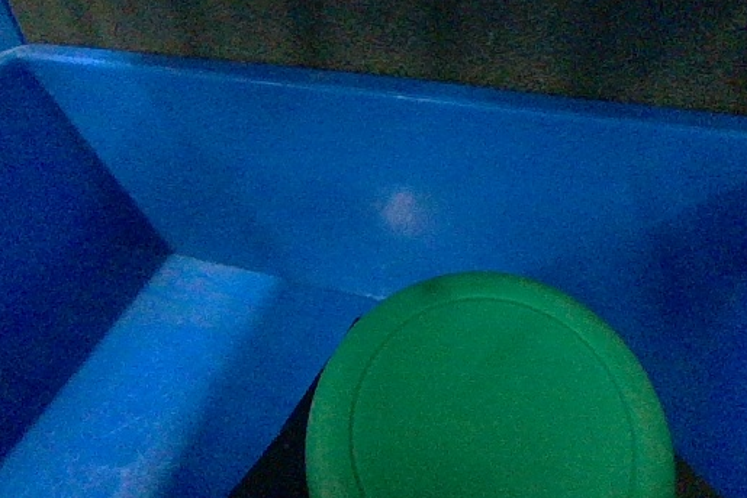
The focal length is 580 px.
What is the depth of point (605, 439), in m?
0.064
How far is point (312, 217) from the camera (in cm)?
37.0
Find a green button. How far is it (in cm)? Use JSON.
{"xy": [490, 411], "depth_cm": 6.5}
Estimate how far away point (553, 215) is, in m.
0.304
